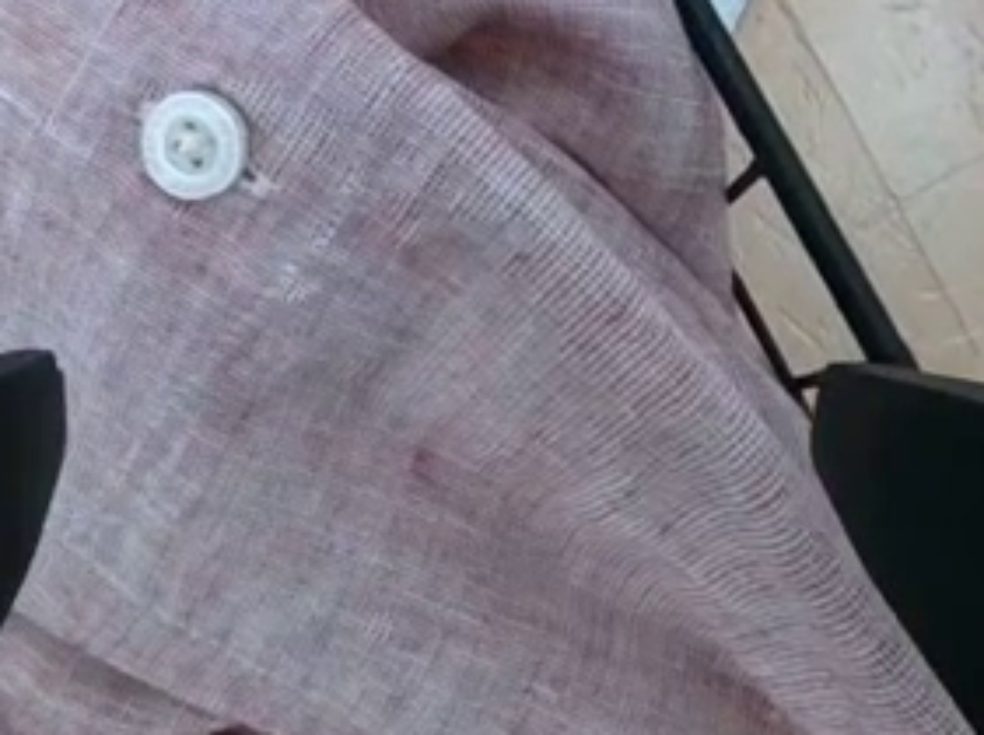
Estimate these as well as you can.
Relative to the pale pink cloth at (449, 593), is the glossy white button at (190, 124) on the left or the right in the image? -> Left.
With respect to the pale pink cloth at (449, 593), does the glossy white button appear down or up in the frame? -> Up.
